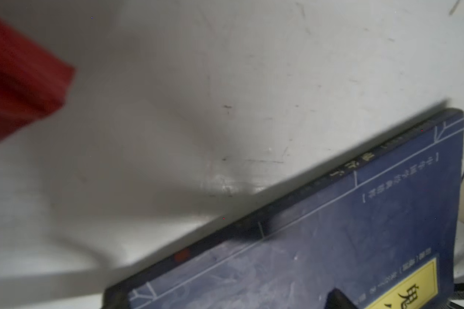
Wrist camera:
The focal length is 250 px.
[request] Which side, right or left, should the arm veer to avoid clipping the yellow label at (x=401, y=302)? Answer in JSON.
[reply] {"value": "left"}
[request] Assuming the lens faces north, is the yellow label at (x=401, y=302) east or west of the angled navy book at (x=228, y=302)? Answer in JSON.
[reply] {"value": "east"}
